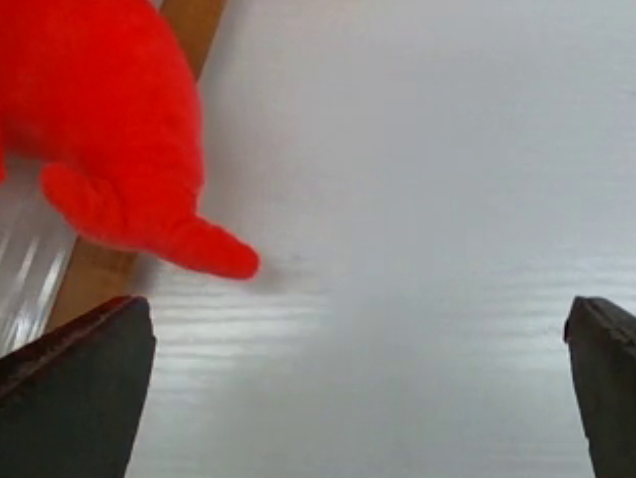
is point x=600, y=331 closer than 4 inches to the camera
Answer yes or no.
No.

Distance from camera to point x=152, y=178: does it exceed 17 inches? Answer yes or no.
No.

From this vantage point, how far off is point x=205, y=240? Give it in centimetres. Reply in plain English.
Point x=205, y=240 has a depth from the camera of 22.6 centimetres.

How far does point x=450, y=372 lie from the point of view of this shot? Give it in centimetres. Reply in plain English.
The estimated depth of point x=450, y=372 from the camera is 28.7 centimetres.

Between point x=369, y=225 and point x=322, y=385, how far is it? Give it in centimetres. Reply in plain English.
In the real scene, point x=322, y=385 and point x=369, y=225 are separated by 6.0 centimetres, point to point.

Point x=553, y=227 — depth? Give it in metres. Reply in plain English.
The distance from the camera to point x=553, y=227 is 0.294 metres.

